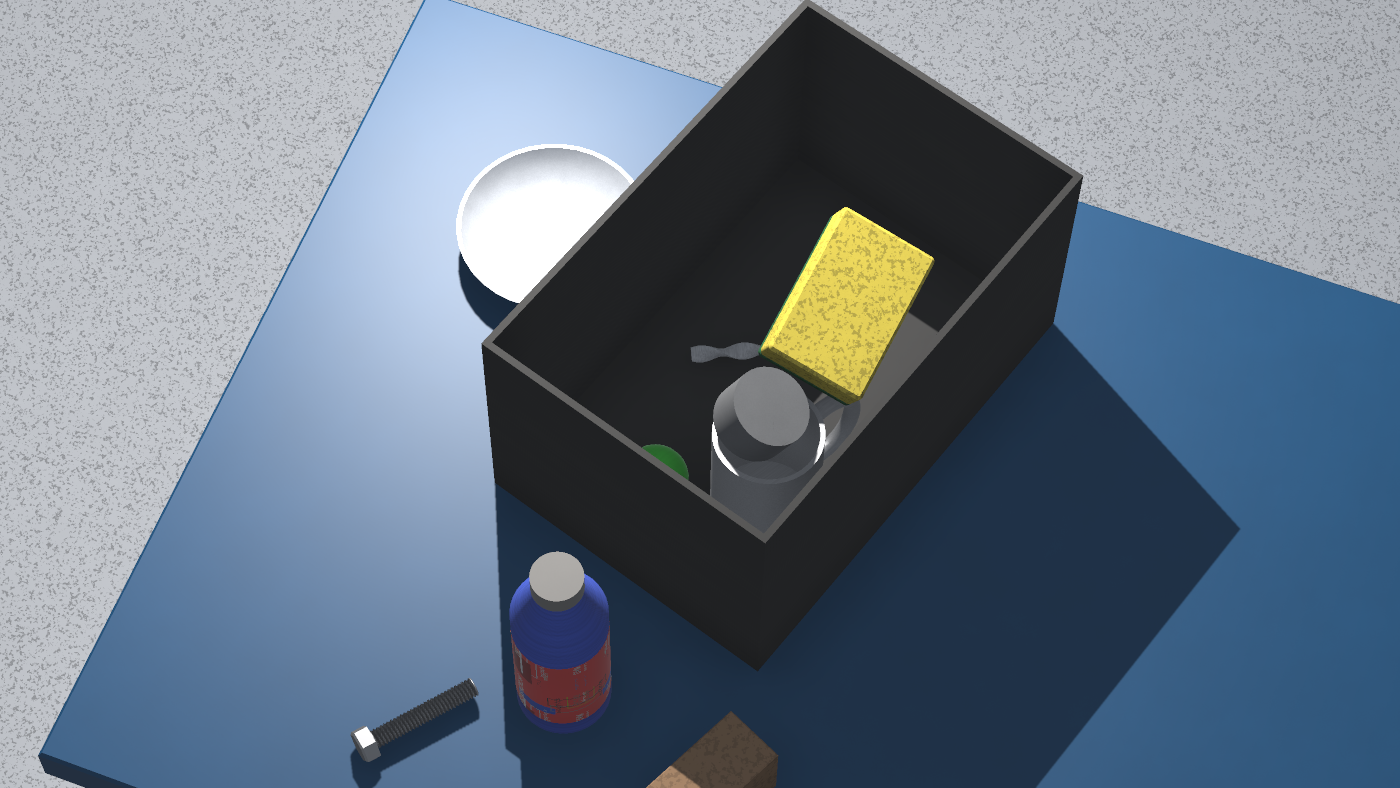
The object referred to as the sponge located at [846, 306] is roughly 0.3 ft long.
The sponge located at [846, 306] is roughly 0.2 ft across.
From the viewpoint of this photo, the bottle is 6.1 ft away.
Relative to the camera, the bowl sits at a depth of 7.0 ft.
